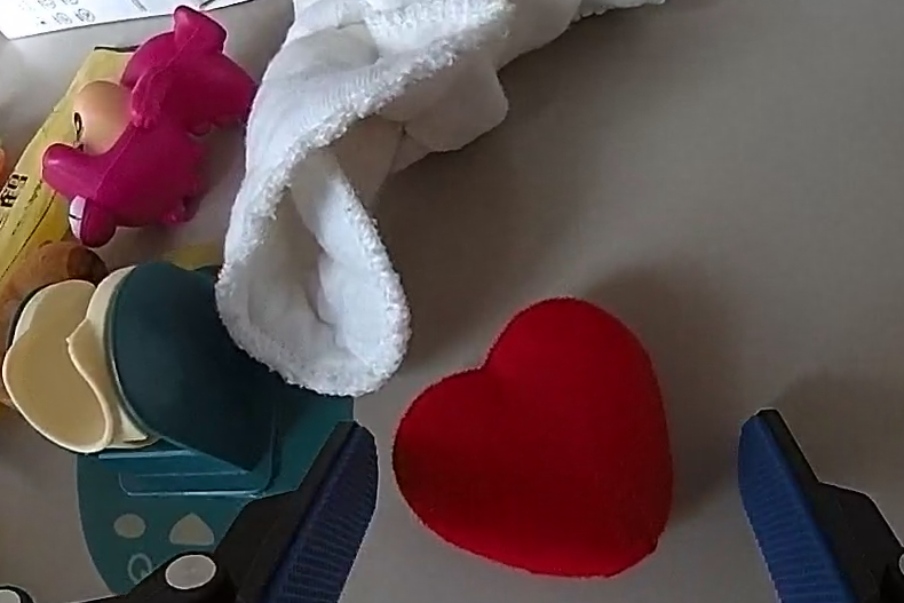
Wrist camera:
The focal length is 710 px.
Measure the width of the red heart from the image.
It measures about 4.4 cm.
